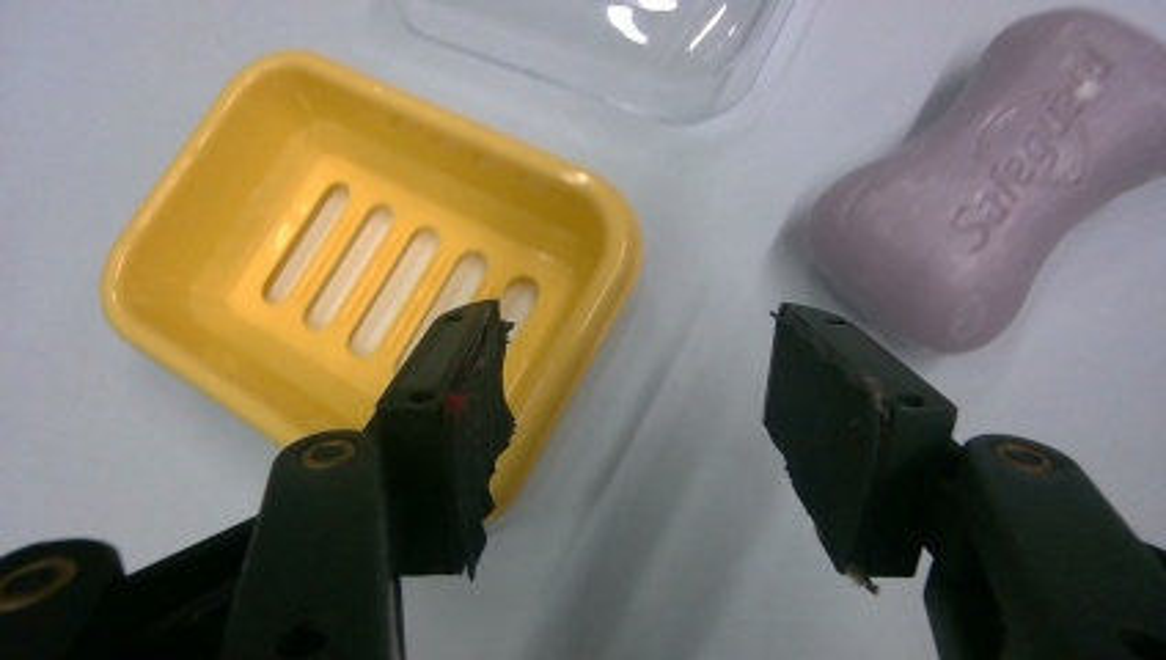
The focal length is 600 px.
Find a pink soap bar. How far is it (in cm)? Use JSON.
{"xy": [1005, 166], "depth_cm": 13.0}
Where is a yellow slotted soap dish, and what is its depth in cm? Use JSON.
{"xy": [372, 259], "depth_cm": 17.7}
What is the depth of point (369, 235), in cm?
17.9
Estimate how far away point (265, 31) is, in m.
0.22
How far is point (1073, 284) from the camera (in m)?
0.15
